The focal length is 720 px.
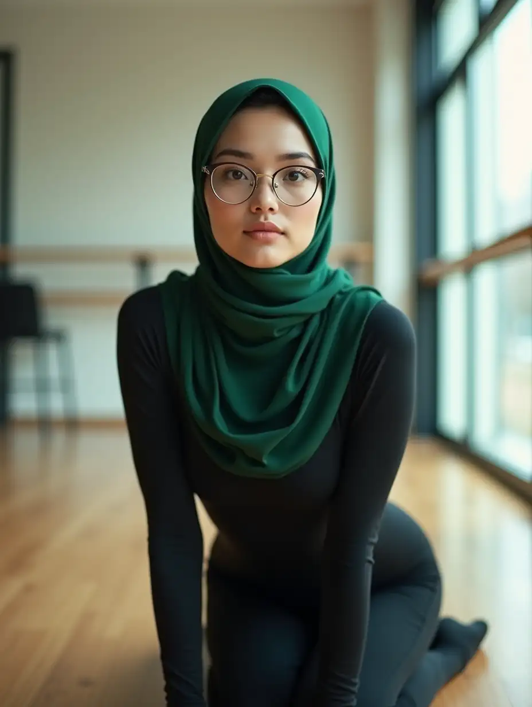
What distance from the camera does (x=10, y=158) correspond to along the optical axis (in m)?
5.16

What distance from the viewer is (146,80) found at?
16.6ft

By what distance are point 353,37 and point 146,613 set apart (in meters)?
4.46

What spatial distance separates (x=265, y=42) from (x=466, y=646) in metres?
4.57

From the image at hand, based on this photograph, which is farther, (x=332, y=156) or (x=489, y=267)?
(x=489, y=267)

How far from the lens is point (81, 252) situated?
4.70 metres

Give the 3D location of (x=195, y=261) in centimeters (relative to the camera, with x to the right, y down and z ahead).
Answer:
(-48, -62, 491)

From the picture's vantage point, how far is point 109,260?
16.1 ft

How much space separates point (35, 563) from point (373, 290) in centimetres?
134

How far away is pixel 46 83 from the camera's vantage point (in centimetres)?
512

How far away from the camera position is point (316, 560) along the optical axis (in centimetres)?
109

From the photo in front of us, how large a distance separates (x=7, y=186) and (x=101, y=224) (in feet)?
2.44

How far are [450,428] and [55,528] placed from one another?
2.61 meters

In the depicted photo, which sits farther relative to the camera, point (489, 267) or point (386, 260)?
point (386, 260)

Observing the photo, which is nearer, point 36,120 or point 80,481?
point 80,481

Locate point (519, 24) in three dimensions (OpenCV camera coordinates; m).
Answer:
(1.02, -1.32, 2.89)

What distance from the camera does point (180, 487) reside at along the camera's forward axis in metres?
0.99

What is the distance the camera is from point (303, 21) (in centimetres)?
494

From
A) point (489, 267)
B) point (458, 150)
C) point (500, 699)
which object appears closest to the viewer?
point (500, 699)

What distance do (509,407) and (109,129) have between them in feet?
11.2

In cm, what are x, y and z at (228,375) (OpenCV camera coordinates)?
(-5, 3, 94)

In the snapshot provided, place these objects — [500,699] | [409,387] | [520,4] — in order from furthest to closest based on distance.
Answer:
[520,4] > [500,699] > [409,387]

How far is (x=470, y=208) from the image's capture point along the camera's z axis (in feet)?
11.8
